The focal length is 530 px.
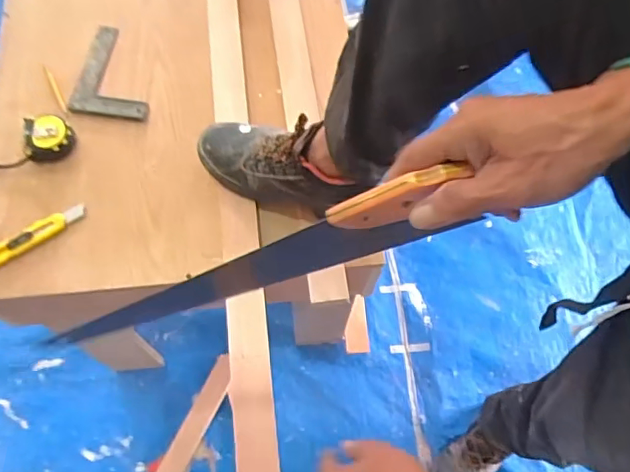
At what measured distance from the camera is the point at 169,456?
1230 mm

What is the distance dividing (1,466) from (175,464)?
0.407 meters

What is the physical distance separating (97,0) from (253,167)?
51.1cm

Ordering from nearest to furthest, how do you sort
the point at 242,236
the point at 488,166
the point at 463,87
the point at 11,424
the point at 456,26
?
the point at 488,166, the point at 456,26, the point at 463,87, the point at 242,236, the point at 11,424

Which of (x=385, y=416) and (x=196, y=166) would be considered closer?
(x=196, y=166)

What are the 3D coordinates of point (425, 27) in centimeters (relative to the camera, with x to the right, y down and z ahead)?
(9.2, -17.3, 44.0)

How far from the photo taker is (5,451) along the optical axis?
124.4cm

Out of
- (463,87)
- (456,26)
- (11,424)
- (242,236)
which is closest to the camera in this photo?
(456,26)

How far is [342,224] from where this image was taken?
388 mm

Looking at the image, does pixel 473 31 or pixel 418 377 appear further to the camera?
pixel 418 377

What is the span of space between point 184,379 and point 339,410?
395mm

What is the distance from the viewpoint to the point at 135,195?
0.795m

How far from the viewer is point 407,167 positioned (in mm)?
372

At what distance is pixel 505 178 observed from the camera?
12.96 inches

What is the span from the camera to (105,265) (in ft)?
2.507

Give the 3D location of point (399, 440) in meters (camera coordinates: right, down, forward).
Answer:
(0.202, 0.491, 1.273)

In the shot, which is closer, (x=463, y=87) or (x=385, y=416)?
(x=463, y=87)

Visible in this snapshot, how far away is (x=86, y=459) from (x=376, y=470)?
3.239ft

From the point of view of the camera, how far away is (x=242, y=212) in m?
0.783

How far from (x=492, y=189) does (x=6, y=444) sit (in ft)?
4.426

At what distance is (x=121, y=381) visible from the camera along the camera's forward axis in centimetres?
132.5

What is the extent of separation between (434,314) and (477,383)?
0.198m

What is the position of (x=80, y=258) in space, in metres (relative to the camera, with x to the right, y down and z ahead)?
(-0.339, 0.033, 0.766)
